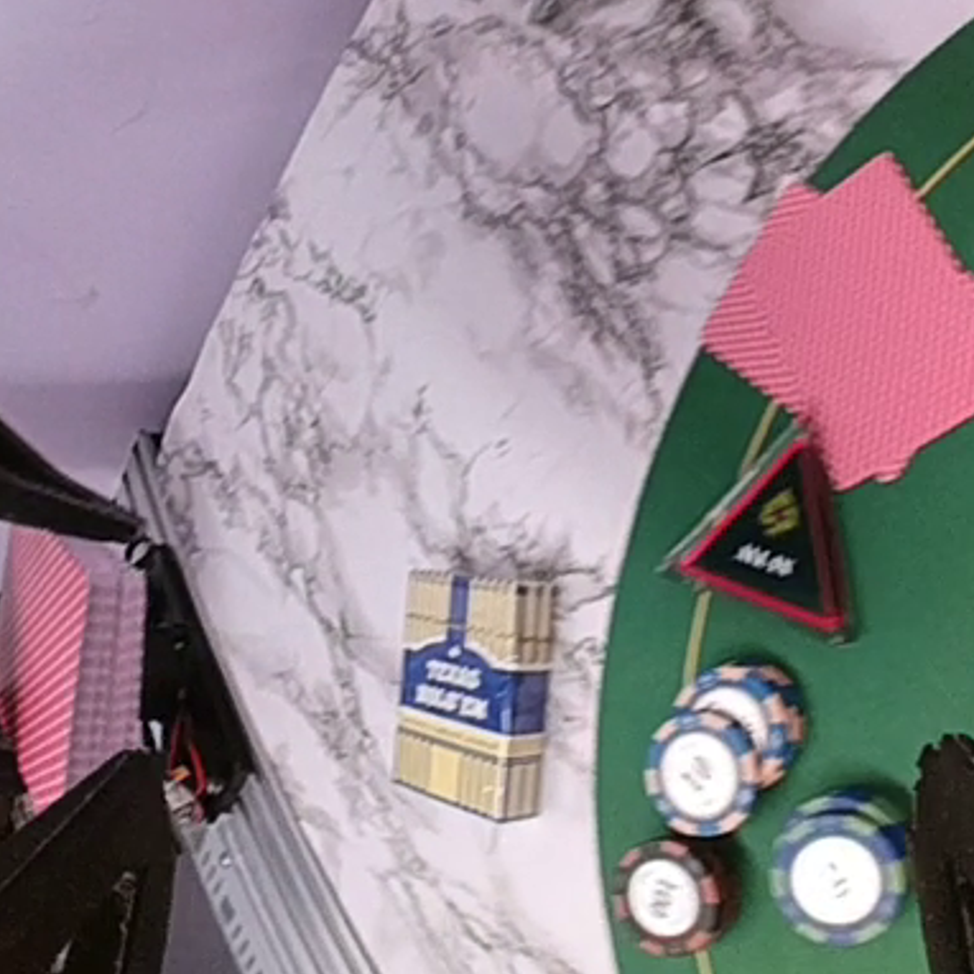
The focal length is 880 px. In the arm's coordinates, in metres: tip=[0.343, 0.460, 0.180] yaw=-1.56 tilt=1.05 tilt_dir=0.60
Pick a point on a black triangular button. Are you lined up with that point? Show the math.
Black triangular button: at (766, 549)
Going straight down, the gripper lands at: (965, 708)
Error right in the image ≈ -0.055 m
Error up in the image ≈ 0.052 m
Image right, in the arm's axes = (cos(yaw), sin(yaw)) = (cos(-1.56), sin(-1.56)) = (0.011, -1.000)
Image up, in the arm's axes = (-sin(yaw), cos(yaw)) = (1.000, 0.011)
Move = error right · image right + error up · image up = -0.055 · (0.011, -1.000) + 0.052 · (1.000, 0.011) = (0.051, 0.056) m
New position = tip + move = (0.343, 0.460) + (0.051, 0.056) = (0.394, 0.516) m
Distance to move = √(0.051² + 0.056²) = 0.076 m
Lined up (within 0.02 m)? 0.076 ≥ 0.02, so no
